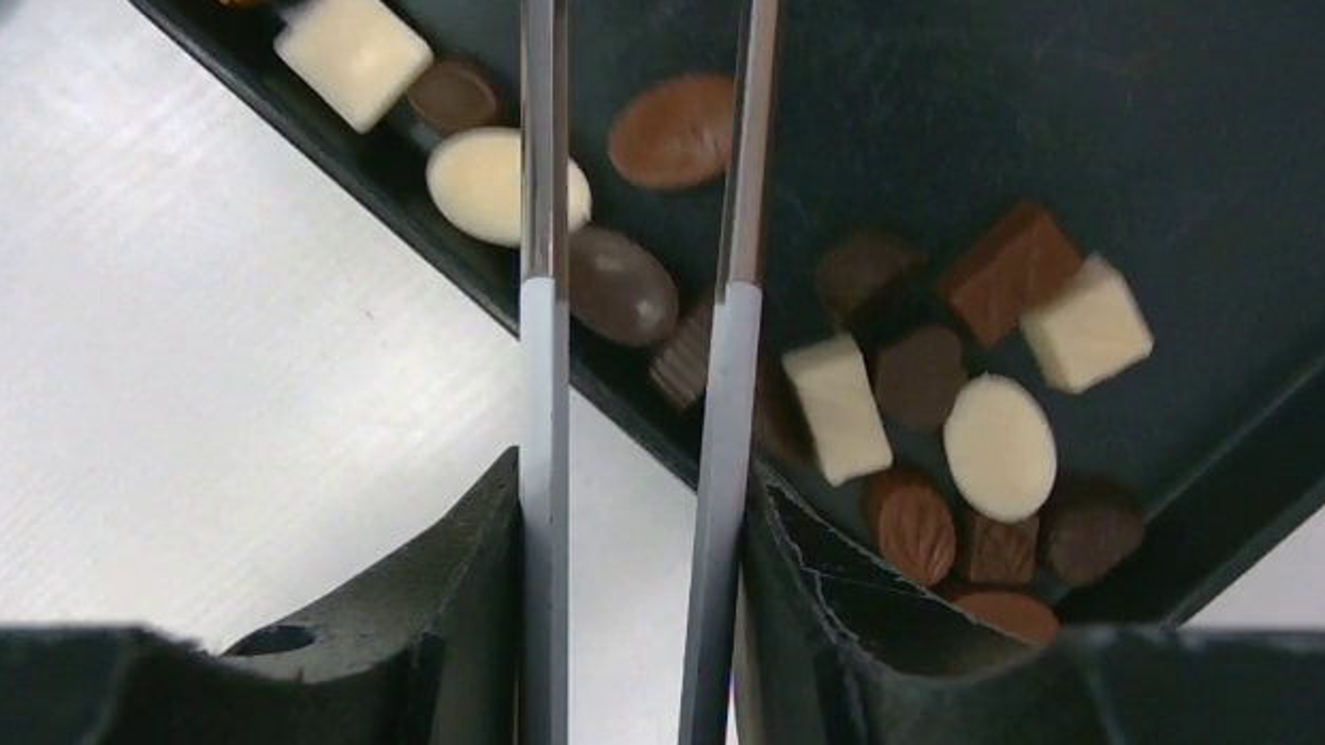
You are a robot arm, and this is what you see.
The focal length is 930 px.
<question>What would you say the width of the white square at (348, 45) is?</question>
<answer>My estimate is 3.0 cm.</answer>
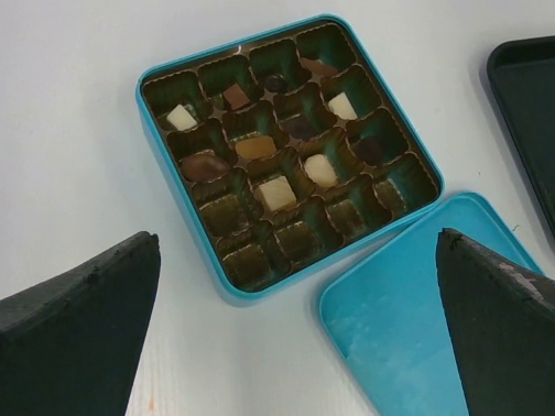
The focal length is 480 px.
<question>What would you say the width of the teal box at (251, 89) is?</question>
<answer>My estimate is 18.7 cm.</answer>
